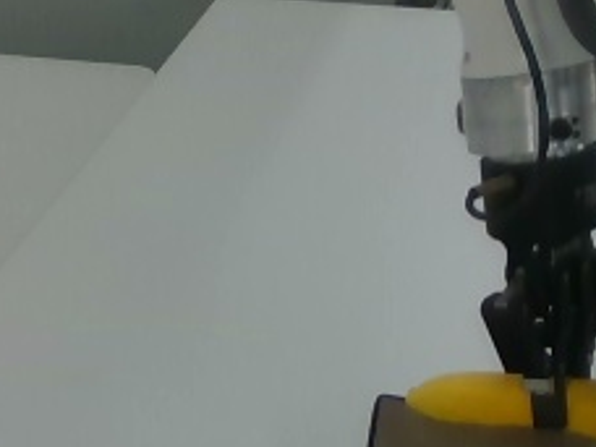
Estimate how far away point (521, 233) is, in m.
0.98
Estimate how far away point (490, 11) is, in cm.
93.8
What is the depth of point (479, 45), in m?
0.95
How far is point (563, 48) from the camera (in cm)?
93.4
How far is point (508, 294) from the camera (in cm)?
97.9
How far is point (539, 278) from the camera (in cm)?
98.5
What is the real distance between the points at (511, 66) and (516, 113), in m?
0.03
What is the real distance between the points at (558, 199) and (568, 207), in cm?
0.8
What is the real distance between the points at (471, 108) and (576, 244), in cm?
11.6
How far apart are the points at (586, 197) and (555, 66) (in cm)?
8.2
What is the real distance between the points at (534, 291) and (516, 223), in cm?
4.4
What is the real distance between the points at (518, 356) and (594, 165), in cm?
12.6
